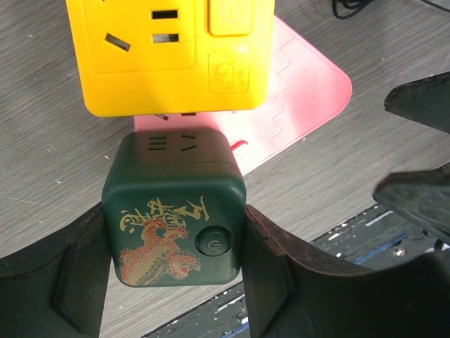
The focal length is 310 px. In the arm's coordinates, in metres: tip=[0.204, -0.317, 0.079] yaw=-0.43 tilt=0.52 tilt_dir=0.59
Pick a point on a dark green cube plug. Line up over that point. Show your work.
Dark green cube plug: pixel (174, 196)
Spot straight below the gripper: (174, 209)
Gap right in the picture ≈ -0.008 m
Gap up in the picture ≈ 0.024 m
Picture right, in the arm's axes = (cos(yaw), sin(yaw)) = (cos(-0.43), sin(-0.43)) = (0.909, -0.417)
Picture up, in the arm's axes = (-sin(yaw), cos(yaw)) = (0.417, 0.909)
Move = gap right · picture right + gap up · picture up = -0.008 · (0.909, -0.417) + 0.024 · (0.417, 0.909) = (0.003, 0.025) m
Target = tip + move = (0.204, -0.317) + (0.003, 0.025) = (0.207, -0.292) m
Distance to move = √(0.003² + 0.025²) = 0.025 m
Lined up to begin with (within 0.02 m)? 0.025 ≥ 0.02, so no
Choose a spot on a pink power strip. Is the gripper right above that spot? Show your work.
Pink power strip: pixel (311, 85)
Spot straight below the gripper: (174, 209)
Gap right in the picture ≈ 0.077 m
Gap up in the picture ≈ 0.054 m
Picture right, in the arm's axes = (cos(yaw), sin(yaw)) = (cos(-0.43), sin(-0.43)) = (0.909, -0.417)
Picture up, in the arm's axes = (-sin(yaw), cos(yaw)) = (0.417, 0.909)
Move = gap right · picture right + gap up · picture up = 0.077 · (0.909, -0.417) + 0.054 · (0.417, 0.909) = (0.093, 0.017) m
Target = tip + move = (0.204, -0.317) + (0.093, 0.017) = (0.297, -0.300) m
Distance to move = √(0.093² + 0.017²) = 0.095 m
Lined up (within 0.02 m)? 0.095 ≥ 0.02, so no
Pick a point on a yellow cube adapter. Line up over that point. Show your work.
Yellow cube adapter: pixel (172, 53)
Spot straight below the gripper: (174, 209)
Gap right in the picture ≈ -0.004 m
Gap up in the picture ≈ 0.072 m
Picture right, in the arm's axes = (cos(yaw), sin(yaw)) = (cos(-0.43), sin(-0.43)) = (0.909, -0.417)
Picture up, in the arm's axes = (-sin(yaw), cos(yaw)) = (0.417, 0.909)
Move = gap right · picture right + gap up · picture up = -0.004 · (0.909, -0.417) + 0.072 · (0.417, 0.909) = (0.026, 0.067) m
Target = tip + move = (0.204, -0.317) + (0.026, 0.067) = (0.230, -0.250) m
Distance to move = √(0.026² + 0.067²) = 0.072 m
Lined up to begin with (within 0.02 m)? 0.072 ≥ 0.02, so no
